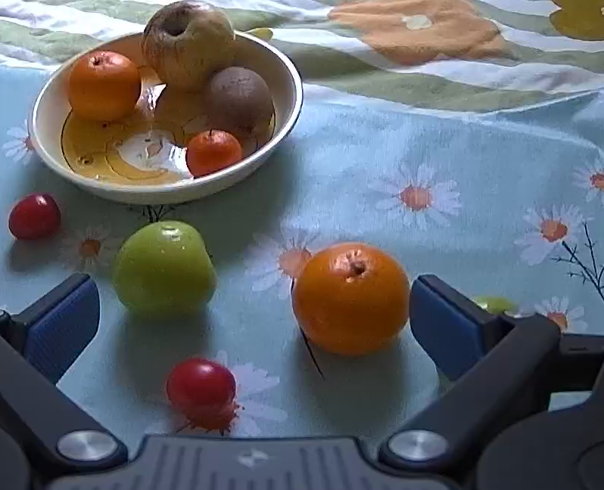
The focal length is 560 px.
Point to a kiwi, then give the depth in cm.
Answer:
(241, 98), 37.2 cm

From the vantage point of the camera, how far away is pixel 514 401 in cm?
7.5

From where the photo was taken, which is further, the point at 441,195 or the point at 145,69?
the point at 145,69

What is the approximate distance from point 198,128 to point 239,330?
16.7 centimetres

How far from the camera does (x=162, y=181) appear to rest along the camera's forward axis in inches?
14.30

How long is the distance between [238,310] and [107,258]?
89mm

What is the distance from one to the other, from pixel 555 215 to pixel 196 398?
0.857ft

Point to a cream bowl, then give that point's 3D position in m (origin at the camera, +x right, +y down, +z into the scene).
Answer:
(290, 108), at (-0.008, -0.094, 0.381)

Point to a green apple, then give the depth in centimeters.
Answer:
[165, 268], 27.5 centimeters

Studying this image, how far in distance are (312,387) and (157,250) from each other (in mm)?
105

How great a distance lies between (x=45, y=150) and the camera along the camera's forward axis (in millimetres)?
336

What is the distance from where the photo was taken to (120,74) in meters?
0.379

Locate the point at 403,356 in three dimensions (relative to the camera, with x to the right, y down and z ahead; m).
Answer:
(0.054, 0.061, 0.297)

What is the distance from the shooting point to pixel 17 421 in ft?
0.211

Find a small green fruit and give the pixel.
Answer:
(494, 305)

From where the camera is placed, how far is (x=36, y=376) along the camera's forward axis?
0.240ft

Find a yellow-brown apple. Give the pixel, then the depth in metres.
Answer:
[189,45], 0.379 metres

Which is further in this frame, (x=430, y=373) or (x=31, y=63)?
(x=31, y=63)

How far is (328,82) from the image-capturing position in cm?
74.3

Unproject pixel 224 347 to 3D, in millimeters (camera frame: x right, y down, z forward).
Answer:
(-40, 55, 298)

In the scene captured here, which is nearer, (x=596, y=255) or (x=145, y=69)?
(x=596, y=255)

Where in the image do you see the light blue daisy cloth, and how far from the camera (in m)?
(471,169), 0.388 m

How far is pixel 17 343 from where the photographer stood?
0.299ft
